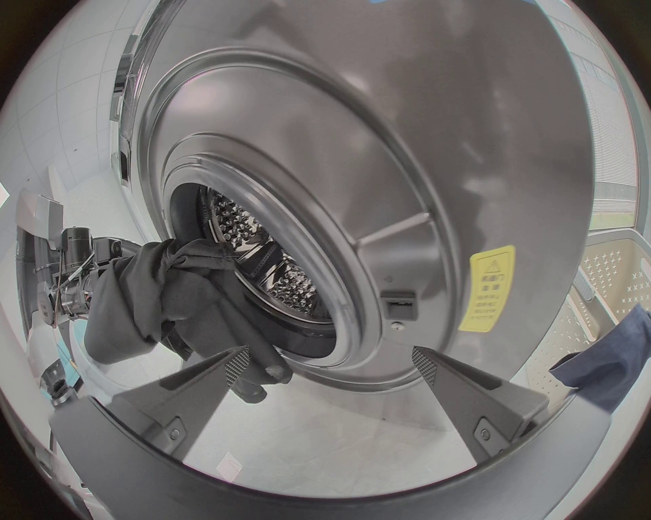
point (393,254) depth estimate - 84 millimetres
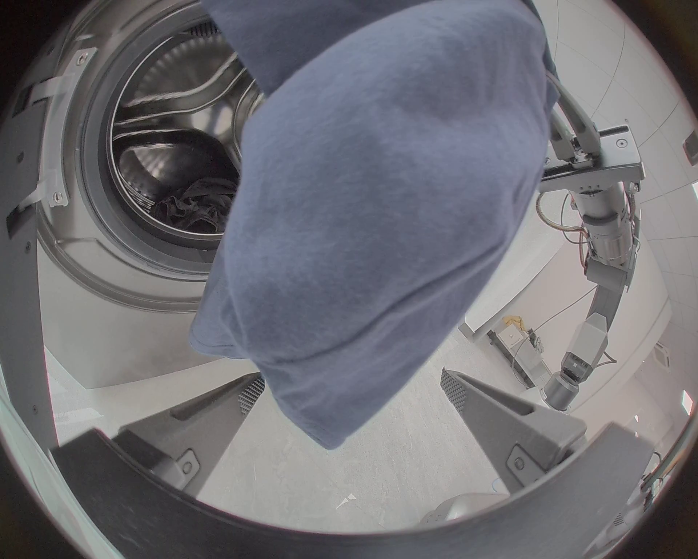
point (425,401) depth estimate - 690 millimetres
